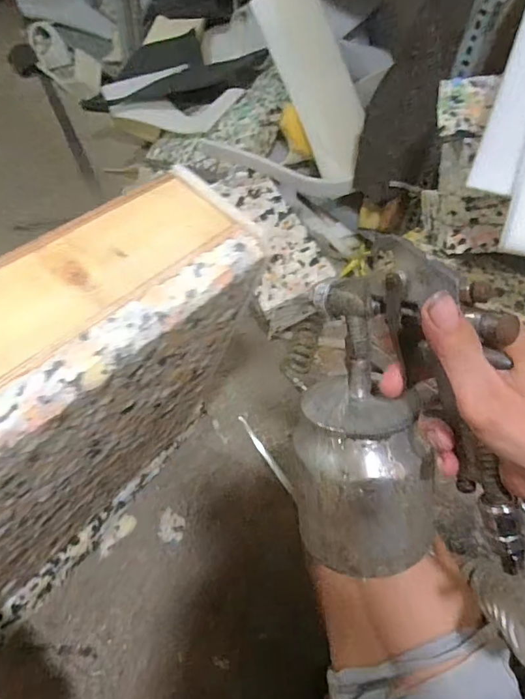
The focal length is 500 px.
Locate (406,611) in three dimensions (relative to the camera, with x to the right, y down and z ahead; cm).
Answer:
(12.6, 23.0, 43.6)

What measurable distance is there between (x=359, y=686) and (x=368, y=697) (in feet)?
0.033

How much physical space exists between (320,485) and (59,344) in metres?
0.209

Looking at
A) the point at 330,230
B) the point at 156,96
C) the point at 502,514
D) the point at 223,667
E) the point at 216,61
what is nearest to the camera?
the point at 502,514

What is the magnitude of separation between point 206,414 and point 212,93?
108.8cm

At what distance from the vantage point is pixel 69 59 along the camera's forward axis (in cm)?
202.3

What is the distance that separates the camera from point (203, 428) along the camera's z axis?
3.078 ft

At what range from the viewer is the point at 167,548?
2.598ft

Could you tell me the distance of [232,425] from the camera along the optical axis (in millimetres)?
954

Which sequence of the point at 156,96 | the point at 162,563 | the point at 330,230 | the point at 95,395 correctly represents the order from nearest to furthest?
the point at 95,395 < the point at 162,563 < the point at 330,230 < the point at 156,96

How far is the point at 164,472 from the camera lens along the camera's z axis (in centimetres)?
86.9

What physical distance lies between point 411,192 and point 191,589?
0.865 metres

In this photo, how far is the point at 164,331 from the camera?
40.3 centimetres

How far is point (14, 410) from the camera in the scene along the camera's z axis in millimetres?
326

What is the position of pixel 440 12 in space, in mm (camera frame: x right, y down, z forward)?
(311, -590, 854)

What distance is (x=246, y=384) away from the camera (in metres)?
1.022

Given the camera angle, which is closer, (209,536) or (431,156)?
(209,536)

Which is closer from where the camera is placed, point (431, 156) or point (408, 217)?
point (431, 156)

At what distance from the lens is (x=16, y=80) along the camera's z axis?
78.29 inches

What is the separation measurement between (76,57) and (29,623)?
2.105 m

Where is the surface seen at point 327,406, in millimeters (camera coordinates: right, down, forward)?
(44, 39, 337)

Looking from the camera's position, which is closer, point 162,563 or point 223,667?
point 223,667

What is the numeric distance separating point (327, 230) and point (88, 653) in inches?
42.02
